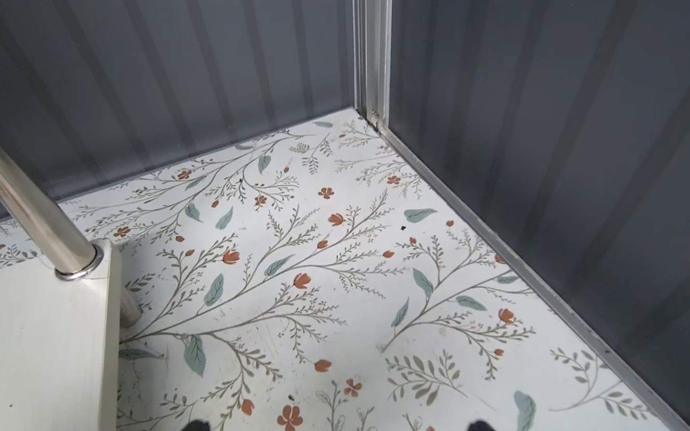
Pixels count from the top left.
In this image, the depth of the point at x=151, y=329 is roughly 0.271 m.
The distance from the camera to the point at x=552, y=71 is 0.263 m.
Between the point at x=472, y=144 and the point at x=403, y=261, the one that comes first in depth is the point at x=403, y=261.
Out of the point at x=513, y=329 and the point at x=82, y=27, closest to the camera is the point at x=513, y=329.
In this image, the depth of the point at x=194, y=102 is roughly 0.427 m.
